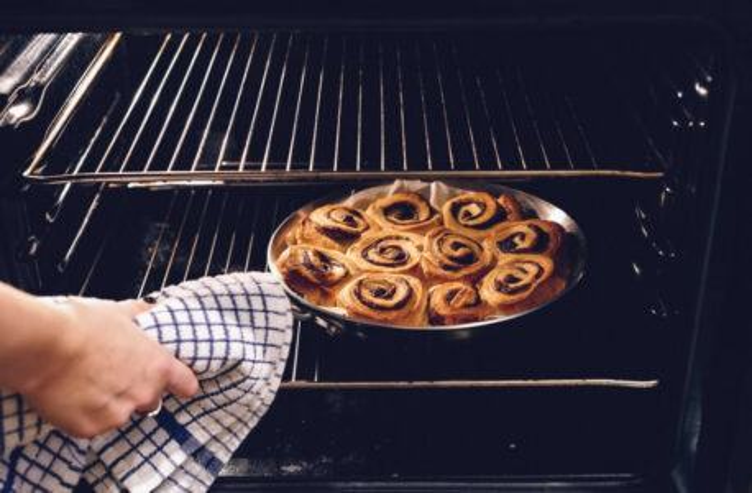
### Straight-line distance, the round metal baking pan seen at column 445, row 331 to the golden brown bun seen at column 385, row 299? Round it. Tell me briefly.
Straight line: 7 cm.

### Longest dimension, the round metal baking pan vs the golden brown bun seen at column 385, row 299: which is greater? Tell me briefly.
The round metal baking pan, at its longest.

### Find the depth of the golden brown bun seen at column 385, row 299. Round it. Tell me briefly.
Its depth is about 122 cm.

